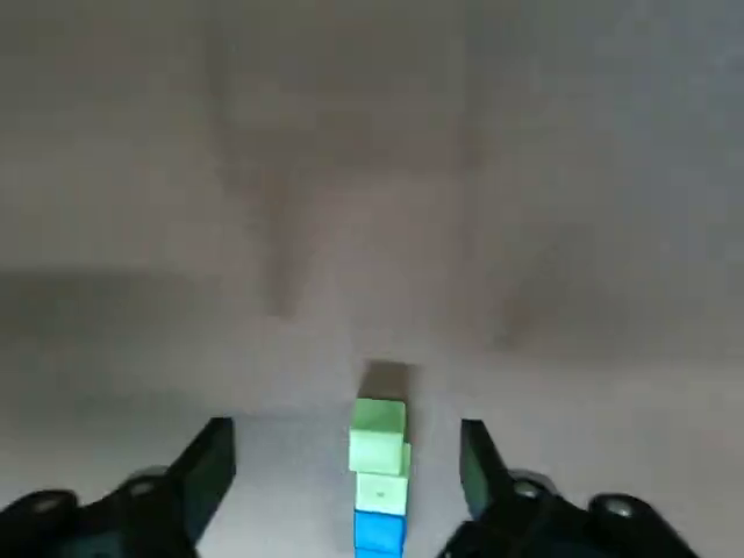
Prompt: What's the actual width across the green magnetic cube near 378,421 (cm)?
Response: about 1.9 cm

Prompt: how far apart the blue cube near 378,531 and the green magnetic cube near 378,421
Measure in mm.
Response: about 51 mm

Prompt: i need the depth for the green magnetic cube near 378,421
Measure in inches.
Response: about 6.6 in

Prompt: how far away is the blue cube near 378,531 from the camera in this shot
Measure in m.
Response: about 0.180 m

